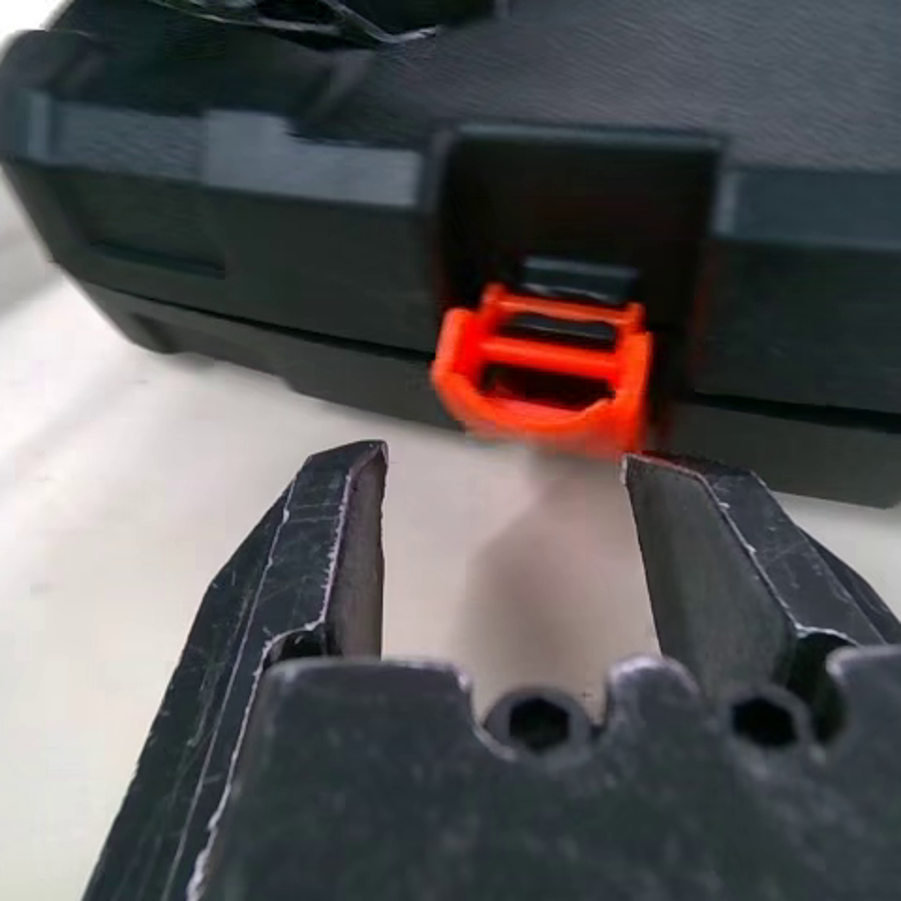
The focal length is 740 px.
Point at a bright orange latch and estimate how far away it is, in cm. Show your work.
Location: (530, 366)
Edge pixels: (436, 355), (646, 383)
Apparent size = √((646 − 436)² + (383 − 355)²) = 212 px
Physical size ≈ 2.7 cm
Distance from the camera = focal length × physical size / apparent size = 740 × 2.7 / 212 = 9.4 cm
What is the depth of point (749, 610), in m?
0.068
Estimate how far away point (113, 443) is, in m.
0.156
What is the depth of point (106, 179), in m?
0.113
